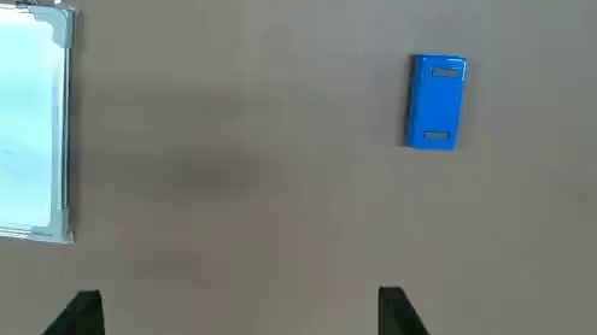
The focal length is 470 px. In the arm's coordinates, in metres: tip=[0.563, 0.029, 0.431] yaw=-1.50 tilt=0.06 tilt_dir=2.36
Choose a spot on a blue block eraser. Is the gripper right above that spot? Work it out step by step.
Blue block eraser: at (439, 74)
Where the gripper would land: (280, 118)
Offset right in the image ≈ 0.180 m
Offset up in the image ≈ 0.055 m
Image right, in the arm's axes = (cos(yaw), sin(yaw)) = (cos(-1.50), sin(-1.50)) = (0.071, -0.997)
Image up, in the arm's axes = (-sin(yaw), cos(yaw)) = (0.997, 0.071)
Move = offset right × image right + offset up × image up = 0.180 × (0.071, -0.997) + 0.055 × (0.997, 0.071) = (0.068, -0.176) m
New position = tip + move = (0.563, 0.029) + (0.068, -0.176) = (0.631, -0.147) m
Length of the move = √(0.068² + (-0.176)²) = 0.189 m
Lined up (within 0.02 m)? 0.189 ≥ 0.02, so no
